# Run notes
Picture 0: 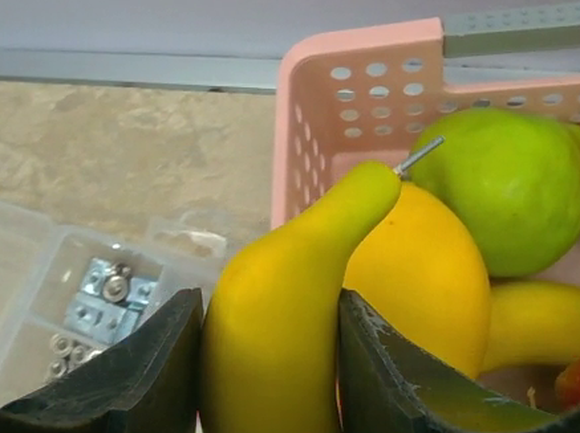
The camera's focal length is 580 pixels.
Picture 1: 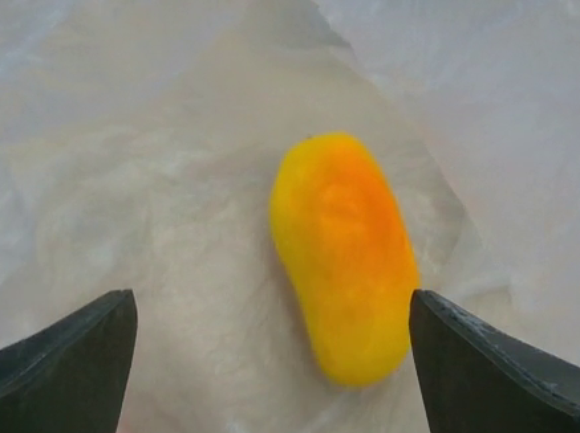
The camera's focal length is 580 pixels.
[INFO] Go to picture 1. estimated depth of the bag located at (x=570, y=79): 14.3 inches
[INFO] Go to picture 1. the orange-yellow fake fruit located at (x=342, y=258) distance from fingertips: 4.0 inches
